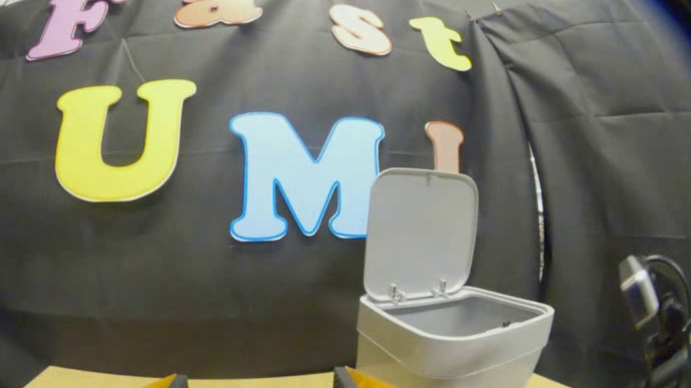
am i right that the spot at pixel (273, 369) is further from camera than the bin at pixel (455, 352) Yes.
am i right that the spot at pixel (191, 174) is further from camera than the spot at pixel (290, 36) No.
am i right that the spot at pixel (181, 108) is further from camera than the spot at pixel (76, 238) Yes.
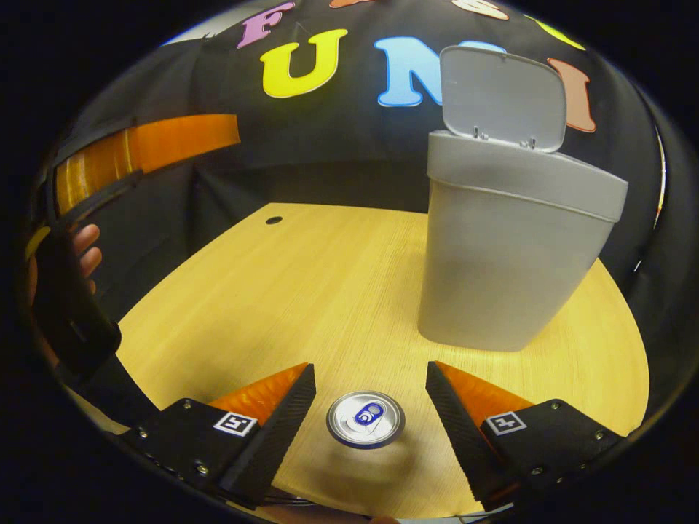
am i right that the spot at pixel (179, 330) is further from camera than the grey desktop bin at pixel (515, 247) Yes.
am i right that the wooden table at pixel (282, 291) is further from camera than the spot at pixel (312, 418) Yes.
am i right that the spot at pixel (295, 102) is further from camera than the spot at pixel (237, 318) Yes.
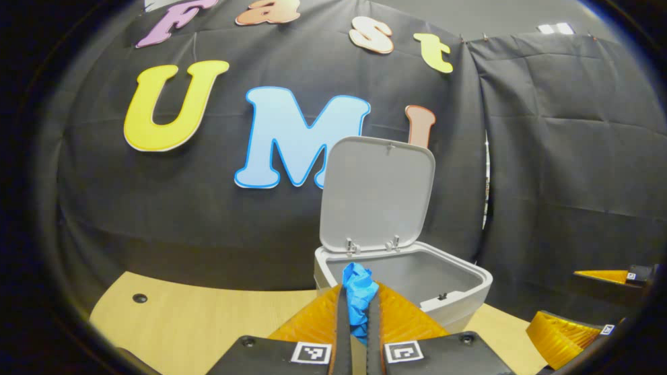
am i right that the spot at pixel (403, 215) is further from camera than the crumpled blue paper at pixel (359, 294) Yes.
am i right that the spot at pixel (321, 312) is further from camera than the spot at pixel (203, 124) No.
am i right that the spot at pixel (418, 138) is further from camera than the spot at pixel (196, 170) Yes.
